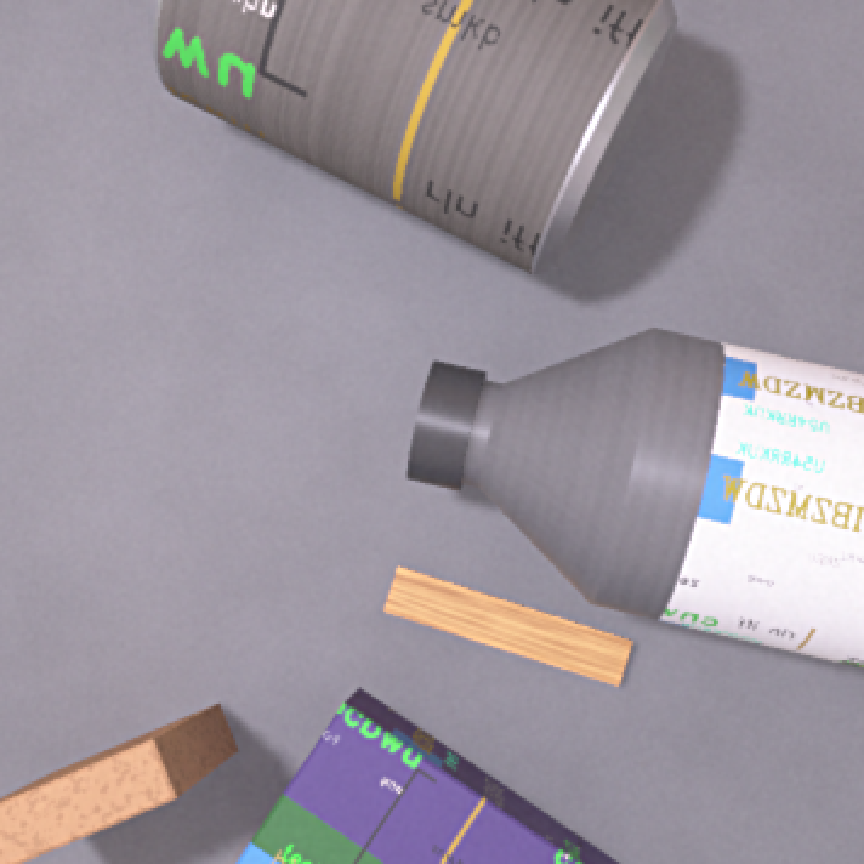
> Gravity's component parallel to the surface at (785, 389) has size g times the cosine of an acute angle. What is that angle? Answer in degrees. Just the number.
47
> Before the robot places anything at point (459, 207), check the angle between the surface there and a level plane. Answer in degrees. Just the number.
68
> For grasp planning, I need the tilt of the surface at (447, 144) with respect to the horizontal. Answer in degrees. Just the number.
43
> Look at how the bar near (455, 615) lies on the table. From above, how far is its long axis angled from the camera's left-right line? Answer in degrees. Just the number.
18
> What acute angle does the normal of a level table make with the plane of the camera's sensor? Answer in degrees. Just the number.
84
